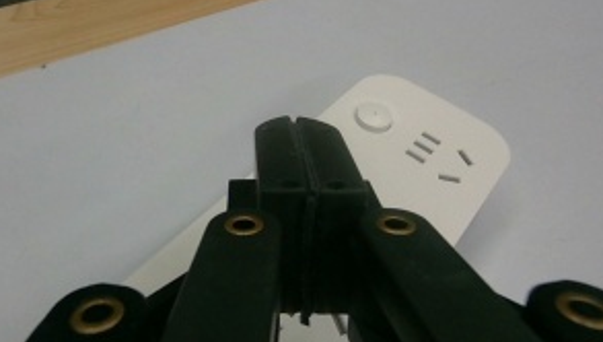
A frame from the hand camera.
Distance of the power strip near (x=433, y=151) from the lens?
roughly 173 mm
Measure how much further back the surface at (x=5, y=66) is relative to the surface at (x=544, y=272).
roughly 57 mm
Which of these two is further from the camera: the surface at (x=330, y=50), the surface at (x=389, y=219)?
the surface at (x=330, y=50)
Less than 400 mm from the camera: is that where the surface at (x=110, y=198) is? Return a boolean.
true
